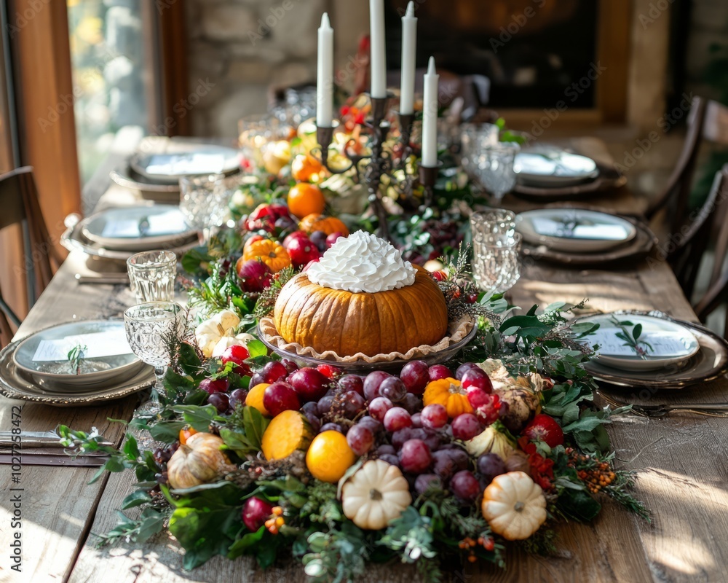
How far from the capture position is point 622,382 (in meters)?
1.33

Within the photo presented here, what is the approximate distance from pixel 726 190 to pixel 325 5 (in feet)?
8.24

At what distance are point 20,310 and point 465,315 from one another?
2051 millimetres

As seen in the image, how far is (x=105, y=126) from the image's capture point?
347 centimetres

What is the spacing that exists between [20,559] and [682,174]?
2.46 meters

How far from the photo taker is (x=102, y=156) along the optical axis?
3484 mm

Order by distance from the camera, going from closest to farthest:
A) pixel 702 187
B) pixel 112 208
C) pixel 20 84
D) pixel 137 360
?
pixel 137 360 → pixel 112 208 → pixel 20 84 → pixel 702 187

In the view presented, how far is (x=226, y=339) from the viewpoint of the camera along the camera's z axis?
1.27m

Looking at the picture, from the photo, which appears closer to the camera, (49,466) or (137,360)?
(49,466)

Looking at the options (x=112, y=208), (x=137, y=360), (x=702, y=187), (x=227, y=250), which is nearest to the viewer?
(x=137, y=360)

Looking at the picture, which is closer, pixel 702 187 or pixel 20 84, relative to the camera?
pixel 20 84

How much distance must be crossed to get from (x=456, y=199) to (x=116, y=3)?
224cm

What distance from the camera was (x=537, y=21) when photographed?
4281 millimetres

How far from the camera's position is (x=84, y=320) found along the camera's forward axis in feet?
5.10

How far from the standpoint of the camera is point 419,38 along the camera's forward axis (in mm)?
4328

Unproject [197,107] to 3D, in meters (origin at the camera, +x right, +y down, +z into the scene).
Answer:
(-0.89, -0.98, 4.27)

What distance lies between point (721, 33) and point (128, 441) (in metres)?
4.13

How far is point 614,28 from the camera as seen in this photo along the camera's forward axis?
4.21m

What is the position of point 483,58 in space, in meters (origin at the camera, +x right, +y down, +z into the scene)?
(0.65, -1.26, 4.36)

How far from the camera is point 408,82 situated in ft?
5.32

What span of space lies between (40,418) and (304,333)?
0.44 metres

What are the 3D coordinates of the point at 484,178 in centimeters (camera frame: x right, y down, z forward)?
(32, -30, 214)

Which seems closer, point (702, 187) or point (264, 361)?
point (264, 361)
